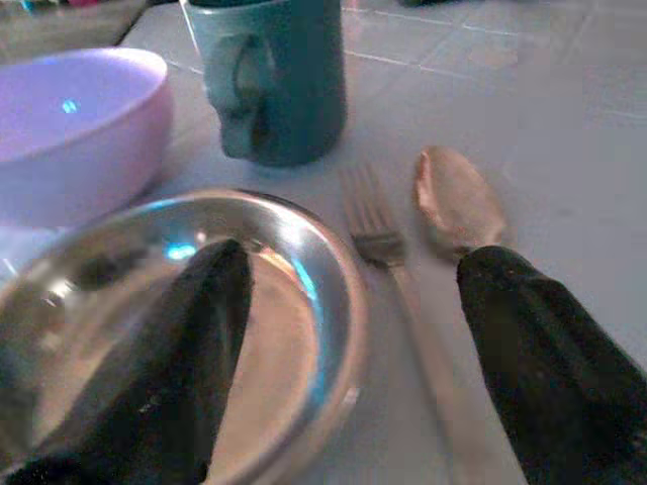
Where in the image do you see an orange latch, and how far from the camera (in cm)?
not in this picture
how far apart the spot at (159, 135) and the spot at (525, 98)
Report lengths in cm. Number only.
25.3
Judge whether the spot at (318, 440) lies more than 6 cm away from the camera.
yes
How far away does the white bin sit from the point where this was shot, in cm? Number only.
white bin not found
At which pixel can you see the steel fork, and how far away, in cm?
(389, 267), 18.6 cm
